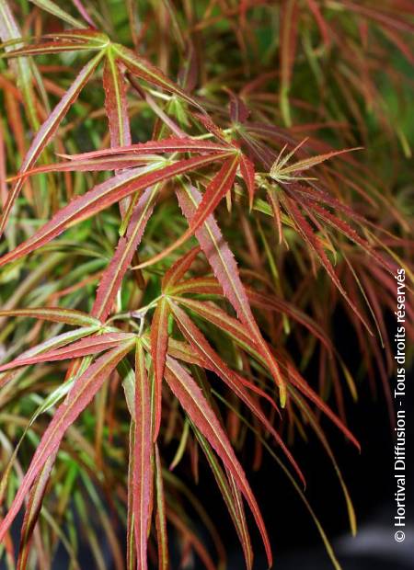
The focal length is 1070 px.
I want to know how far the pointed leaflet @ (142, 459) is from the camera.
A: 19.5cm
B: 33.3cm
B
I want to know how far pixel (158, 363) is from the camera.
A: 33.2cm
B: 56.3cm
A
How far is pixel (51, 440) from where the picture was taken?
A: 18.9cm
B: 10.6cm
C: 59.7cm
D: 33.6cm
D
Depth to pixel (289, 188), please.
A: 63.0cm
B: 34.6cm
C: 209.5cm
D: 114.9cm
B
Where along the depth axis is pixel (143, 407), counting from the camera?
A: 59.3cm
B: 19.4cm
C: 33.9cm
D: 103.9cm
C
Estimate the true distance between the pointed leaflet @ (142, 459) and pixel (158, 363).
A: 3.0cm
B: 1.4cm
A
